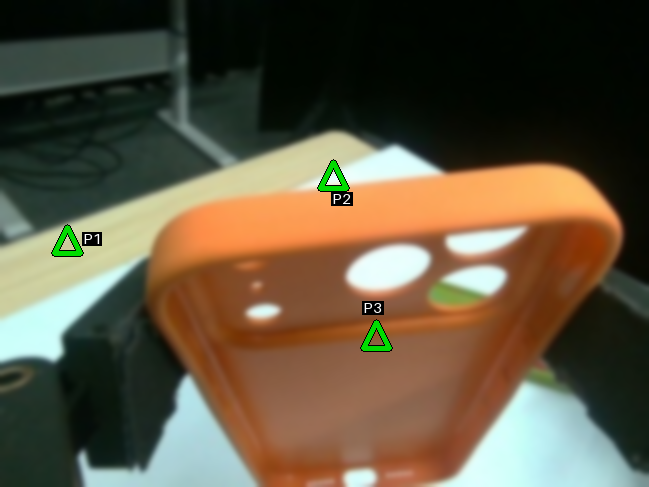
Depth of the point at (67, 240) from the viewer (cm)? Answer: 40.0
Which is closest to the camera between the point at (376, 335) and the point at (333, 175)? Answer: point at (376, 335)
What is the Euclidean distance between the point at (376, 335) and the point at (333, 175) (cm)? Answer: 44.6
